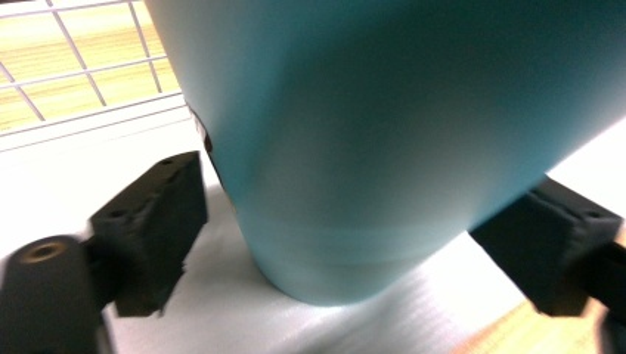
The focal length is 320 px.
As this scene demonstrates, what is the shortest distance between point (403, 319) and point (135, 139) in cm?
13.3

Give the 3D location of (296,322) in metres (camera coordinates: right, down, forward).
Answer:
(-0.006, 0.047, 0.103)

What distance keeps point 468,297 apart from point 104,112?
0.576 ft

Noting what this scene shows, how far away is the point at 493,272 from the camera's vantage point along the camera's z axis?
0.117m

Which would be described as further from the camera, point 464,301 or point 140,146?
point 140,146

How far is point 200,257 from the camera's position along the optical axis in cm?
11.1

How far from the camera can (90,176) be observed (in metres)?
0.130

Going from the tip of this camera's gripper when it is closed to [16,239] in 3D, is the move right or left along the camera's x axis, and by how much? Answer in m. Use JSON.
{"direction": "left", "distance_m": 0.114}

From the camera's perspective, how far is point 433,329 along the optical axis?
0.103 m

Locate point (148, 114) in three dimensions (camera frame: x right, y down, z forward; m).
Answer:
(-0.079, -0.030, 0.154)

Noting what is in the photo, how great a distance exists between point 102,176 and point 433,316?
13.7cm

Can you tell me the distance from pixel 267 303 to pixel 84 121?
122 mm

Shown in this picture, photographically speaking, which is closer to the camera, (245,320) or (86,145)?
(245,320)

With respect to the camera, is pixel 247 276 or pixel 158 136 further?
pixel 158 136

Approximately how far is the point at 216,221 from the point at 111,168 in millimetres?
53

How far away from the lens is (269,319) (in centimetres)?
10.2

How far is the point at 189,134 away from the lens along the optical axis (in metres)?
0.147

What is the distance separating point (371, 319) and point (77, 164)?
13.2 centimetres

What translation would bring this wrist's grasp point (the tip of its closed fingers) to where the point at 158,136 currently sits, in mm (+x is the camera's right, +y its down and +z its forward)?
(-80, -21, 34)

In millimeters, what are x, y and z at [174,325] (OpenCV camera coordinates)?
(-43, 46, 99)

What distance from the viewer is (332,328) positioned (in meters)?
0.102

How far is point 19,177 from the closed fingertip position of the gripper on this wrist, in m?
0.128

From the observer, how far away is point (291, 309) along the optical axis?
0.105 m

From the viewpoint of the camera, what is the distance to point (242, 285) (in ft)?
0.353
